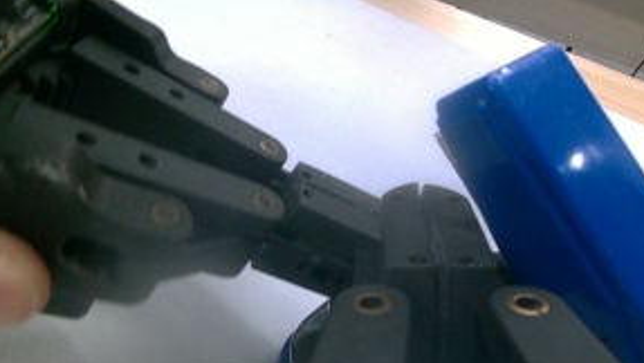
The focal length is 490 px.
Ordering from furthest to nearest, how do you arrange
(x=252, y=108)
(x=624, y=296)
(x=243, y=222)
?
(x=252, y=108) → (x=243, y=222) → (x=624, y=296)

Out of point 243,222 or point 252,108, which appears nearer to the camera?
point 243,222

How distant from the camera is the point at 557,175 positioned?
0.064m

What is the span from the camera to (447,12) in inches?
15.93

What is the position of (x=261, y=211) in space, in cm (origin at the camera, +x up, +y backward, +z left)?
(-0.6, -10.0, 1.2)

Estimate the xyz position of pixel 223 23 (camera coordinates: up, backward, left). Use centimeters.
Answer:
(10.2, -32.6, 6.2)

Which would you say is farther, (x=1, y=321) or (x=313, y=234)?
(x=313, y=234)

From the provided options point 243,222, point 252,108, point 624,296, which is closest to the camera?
point 624,296

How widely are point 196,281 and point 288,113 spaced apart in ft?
0.352

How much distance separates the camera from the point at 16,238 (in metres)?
0.080

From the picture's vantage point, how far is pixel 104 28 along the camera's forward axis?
0.118 m

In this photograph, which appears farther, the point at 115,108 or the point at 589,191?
the point at 115,108

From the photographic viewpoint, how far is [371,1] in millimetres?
417

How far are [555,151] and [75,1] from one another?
4.10 inches

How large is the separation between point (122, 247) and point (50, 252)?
11 millimetres

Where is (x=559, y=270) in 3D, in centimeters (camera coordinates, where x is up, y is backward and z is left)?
(-1.3, -6.8, -3.5)

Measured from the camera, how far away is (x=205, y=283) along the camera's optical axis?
0.558 feet

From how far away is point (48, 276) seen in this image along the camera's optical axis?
84 millimetres

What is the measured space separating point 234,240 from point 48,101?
49 millimetres

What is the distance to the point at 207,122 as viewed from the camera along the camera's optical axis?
0.114m

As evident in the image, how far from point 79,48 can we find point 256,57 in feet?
0.618

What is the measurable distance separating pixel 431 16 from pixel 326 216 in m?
0.336

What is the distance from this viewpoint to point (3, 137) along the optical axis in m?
0.079
